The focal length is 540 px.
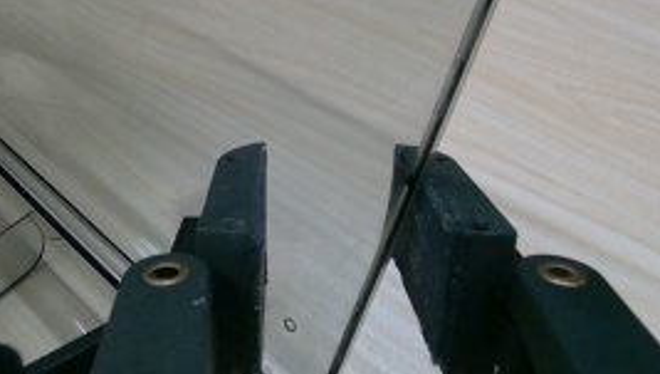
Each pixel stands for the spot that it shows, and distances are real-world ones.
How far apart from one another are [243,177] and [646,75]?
243 millimetres

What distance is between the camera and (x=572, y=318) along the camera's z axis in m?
0.065

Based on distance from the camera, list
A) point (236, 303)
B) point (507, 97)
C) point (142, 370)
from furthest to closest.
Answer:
point (507, 97), point (236, 303), point (142, 370)

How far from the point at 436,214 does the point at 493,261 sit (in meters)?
0.010

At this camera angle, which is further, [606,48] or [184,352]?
[606,48]

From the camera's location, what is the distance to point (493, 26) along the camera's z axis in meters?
0.285

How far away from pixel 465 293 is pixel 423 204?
16 millimetres

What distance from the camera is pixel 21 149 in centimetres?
16.9

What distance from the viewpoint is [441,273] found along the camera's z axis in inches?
3.15

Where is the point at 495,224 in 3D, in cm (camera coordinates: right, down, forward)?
(2.3, 0.5, 7.8)

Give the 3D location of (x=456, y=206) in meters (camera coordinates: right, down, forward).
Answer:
(0.018, 0.003, 0.082)

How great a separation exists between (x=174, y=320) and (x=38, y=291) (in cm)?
15.2

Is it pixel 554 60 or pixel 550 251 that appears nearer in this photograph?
pixel 550 251

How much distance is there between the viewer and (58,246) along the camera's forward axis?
0.194m

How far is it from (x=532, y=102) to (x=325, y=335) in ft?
0.626

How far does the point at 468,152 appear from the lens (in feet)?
0.755

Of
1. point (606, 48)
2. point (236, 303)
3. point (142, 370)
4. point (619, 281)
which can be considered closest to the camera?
point (142, 370)

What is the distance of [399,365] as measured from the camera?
0.573ft

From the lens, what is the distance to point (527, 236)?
0.205m

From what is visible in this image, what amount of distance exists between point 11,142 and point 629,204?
0.738ft

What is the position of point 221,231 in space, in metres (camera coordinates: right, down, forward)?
(-0.015, 0.006, 0.073)

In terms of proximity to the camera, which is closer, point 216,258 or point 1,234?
point 216,258

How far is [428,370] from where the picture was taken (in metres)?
0.174
